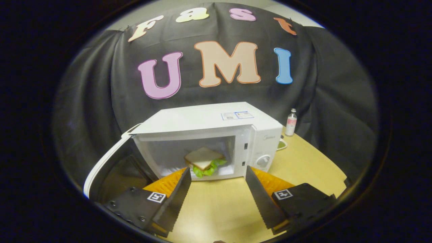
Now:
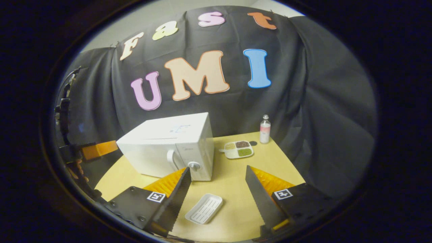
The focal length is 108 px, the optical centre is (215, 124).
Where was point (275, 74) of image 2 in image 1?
[295, 73]
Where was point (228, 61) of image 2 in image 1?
[261, 55]
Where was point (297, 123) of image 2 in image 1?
[307, 119]
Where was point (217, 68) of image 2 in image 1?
[252, 59]
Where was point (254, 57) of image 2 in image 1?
[282, 55]
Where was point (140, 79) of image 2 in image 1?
[154, 61]
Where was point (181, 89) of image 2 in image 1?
[211, 75]
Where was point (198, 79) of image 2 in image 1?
[232, 66]
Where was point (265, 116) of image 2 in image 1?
[293, 110]
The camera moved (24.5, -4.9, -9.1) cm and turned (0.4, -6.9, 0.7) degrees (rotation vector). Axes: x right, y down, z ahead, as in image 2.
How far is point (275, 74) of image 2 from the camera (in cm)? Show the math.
Same point in image 1: (295, 73)
Lens distortion: too large to triangulate
Depth ≈ 55.7 cm
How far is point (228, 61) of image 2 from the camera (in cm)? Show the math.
Same point in image 1: (261, 55)
Lens distortion: too large to triangulate
Depth ≈ 53.2 cm
